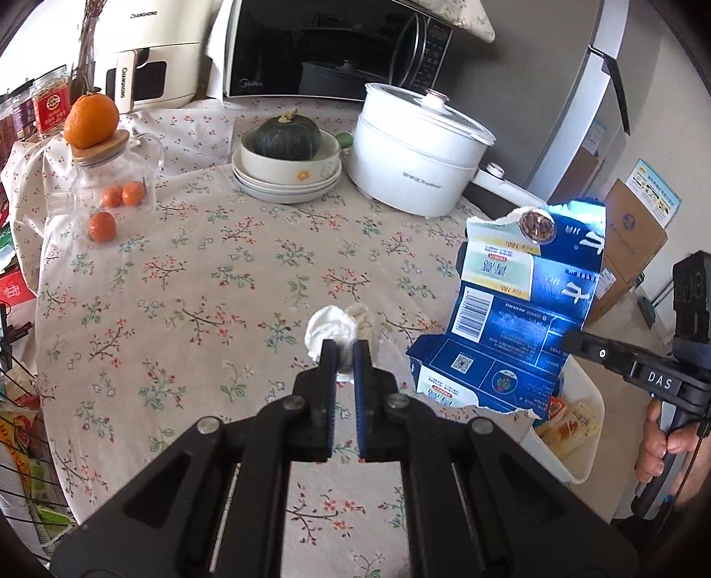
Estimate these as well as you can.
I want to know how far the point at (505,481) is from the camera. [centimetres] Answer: Approximately 4.4 centimetres.
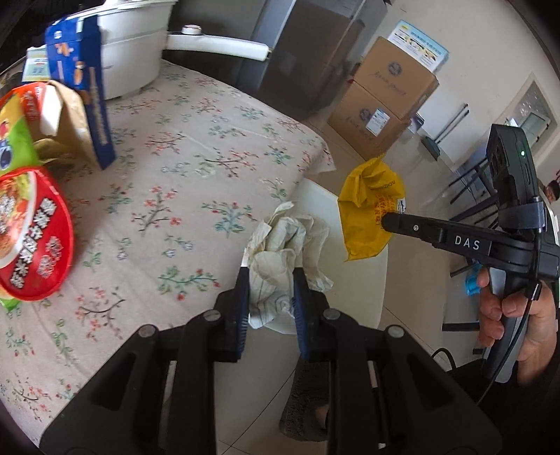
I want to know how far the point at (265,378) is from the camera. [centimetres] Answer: Approximately 39.9 centimetres.
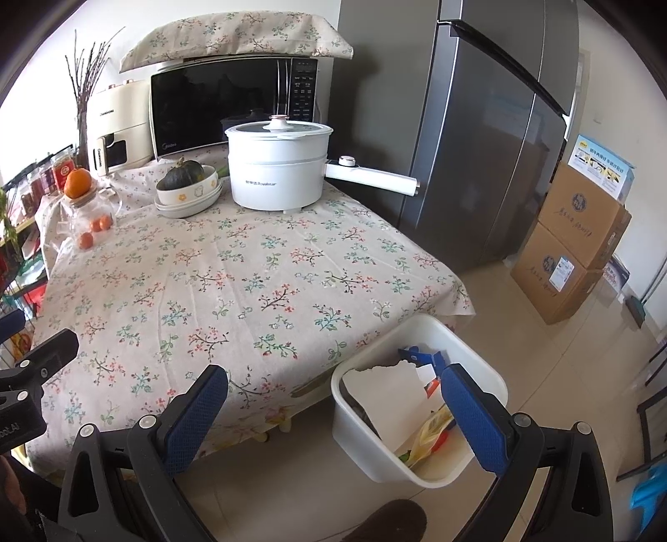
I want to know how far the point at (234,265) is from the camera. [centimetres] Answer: Approximately 39.2 centimetres.
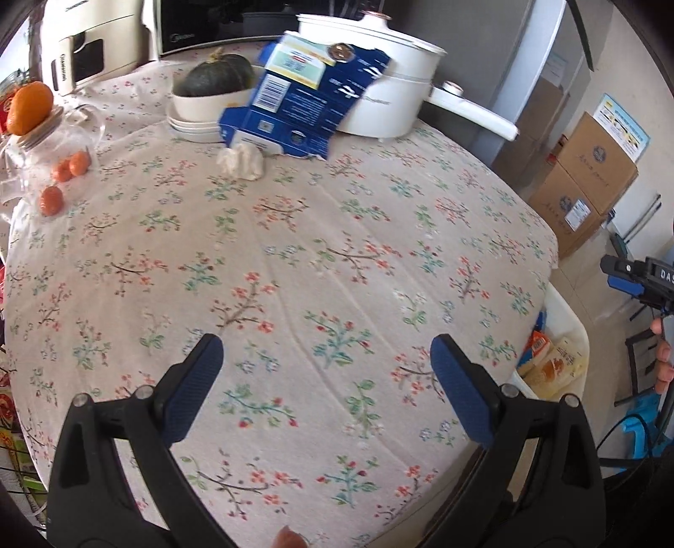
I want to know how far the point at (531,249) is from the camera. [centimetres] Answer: Approximately 29.4 centimetres.
